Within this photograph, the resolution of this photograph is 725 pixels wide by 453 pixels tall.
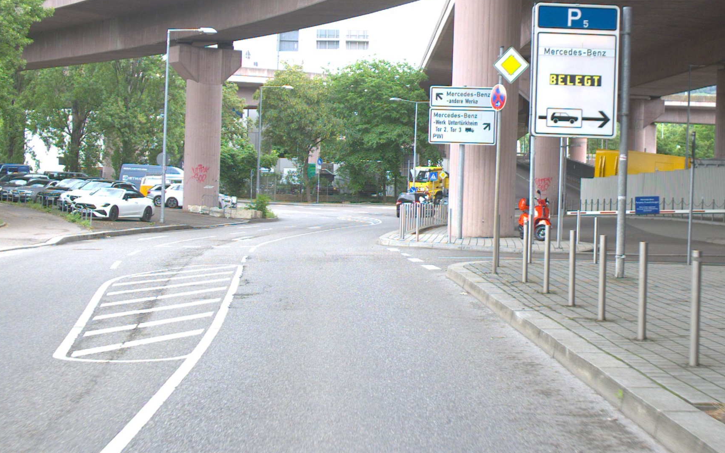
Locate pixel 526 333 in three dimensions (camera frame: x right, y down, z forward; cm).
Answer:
(179, 116, 1579)

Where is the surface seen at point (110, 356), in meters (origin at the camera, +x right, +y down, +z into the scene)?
(-2.33, 1.19, 13.41)

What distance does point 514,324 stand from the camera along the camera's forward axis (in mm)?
16931

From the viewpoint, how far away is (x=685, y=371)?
444 inches

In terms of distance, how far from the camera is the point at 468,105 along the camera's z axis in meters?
41.4

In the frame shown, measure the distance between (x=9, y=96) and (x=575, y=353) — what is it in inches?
1772

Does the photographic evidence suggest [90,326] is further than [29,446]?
Yes

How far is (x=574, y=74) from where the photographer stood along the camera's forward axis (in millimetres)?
22810

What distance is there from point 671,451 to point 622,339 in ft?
16.0

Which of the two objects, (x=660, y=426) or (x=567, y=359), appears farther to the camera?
(x=567, y=359)

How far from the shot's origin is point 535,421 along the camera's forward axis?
995cm

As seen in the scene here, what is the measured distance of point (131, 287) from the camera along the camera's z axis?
22.0 meters

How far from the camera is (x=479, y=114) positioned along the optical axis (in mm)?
41326

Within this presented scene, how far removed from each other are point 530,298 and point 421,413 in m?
8.34

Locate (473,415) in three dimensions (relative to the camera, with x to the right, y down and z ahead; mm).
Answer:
(776, 1304, 10082)

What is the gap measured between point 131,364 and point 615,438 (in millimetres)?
5266

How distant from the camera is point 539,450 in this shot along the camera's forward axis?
8.67 metres

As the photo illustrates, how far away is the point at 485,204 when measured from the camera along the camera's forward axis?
4265 cm

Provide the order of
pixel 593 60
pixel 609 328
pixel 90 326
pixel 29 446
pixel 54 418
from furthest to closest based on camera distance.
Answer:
pixel 593 60
pixel 90 326
pixel 609 328
pixel 54 418
pixel 29 446

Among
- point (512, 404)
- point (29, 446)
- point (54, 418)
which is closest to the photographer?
point (29, 446)

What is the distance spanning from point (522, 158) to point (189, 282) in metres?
21.1

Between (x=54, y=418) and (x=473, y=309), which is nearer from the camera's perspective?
(x=54, y=418)

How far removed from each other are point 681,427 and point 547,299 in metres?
9.88
